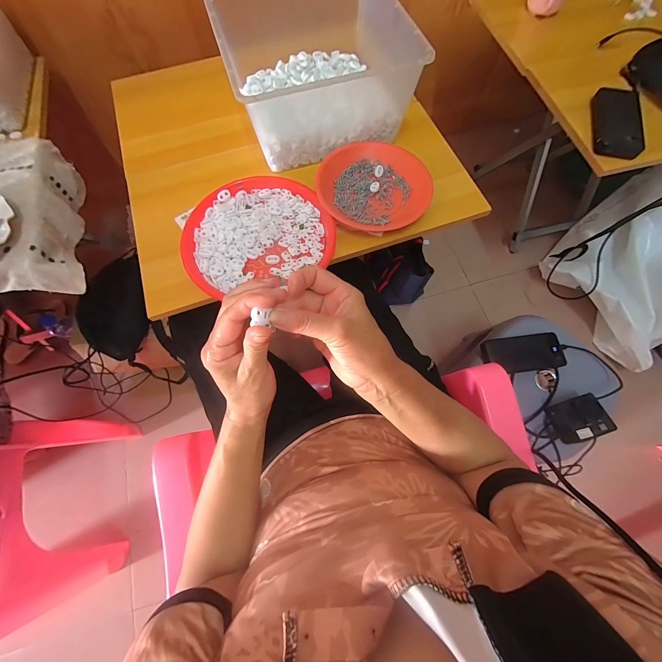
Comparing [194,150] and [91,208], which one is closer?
[194,150]

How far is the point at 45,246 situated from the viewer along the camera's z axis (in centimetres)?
50.1

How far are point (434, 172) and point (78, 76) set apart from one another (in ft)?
4.226

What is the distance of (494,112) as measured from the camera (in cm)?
110.8

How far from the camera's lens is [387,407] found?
0.288 m

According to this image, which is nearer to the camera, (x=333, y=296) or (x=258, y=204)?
(x=333, y=296)

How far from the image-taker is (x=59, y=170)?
578 mm

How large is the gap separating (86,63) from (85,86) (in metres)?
0.072

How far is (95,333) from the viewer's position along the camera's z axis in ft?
2.238

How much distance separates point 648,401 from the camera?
84.8cm

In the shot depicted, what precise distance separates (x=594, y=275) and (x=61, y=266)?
48.09 inches

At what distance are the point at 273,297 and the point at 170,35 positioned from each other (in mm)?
875

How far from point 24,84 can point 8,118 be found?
4.62 inches

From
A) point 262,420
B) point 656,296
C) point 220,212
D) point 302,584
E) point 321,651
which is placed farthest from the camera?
point 656,296

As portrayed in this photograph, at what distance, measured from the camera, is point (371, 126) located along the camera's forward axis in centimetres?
49.9

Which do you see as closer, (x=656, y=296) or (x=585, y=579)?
(x=585, y=579)

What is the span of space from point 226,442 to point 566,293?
100.9 cm

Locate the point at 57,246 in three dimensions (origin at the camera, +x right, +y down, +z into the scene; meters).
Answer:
(-0.496, -0.153, 0.526)

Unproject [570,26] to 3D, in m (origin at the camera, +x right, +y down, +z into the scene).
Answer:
(0.513, -0.651, 0.620)

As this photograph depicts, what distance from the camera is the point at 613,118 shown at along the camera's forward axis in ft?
1.718

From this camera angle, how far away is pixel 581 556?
0.206 meters

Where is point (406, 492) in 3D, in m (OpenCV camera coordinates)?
(0.078, 0.167, 0.298)

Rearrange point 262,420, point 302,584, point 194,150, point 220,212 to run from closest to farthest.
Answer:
point 302,584
point 262,420
point 220,212
point 194,150
